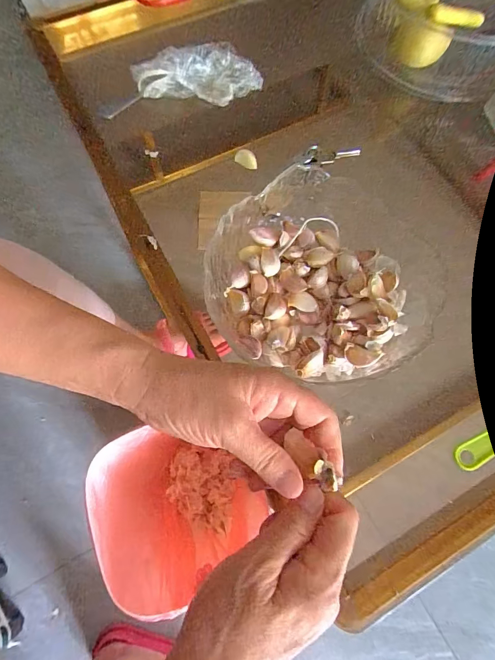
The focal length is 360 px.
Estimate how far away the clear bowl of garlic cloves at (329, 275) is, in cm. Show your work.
Endpoints: (229, 208), (403, 360)
True size ≈ 20.8 cm
Apparent size = √((403 − 229)² + (360 − 208)²) = 231 px
Depth = focal length × true size / apparent size = 360 × 20.8 / 231 = 32.4 cm
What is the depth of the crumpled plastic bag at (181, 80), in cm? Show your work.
Endpoints: (102, 106), (261, 88)
True size ≈ 19.8 cm
Apparent size = √((261 − 102)² + (106 − 88)²) = 160 px
Depth = focal length × true size / apparent size = 360 × 19.8 / 160 = 44.5 cm
